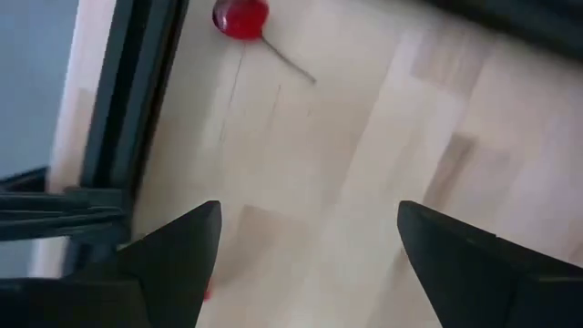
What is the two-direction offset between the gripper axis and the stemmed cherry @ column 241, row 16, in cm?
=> Left: 3.1 centimeters / up: 7.0 centimeters
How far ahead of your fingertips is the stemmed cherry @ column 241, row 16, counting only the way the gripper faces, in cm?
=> 4.2 centimeters
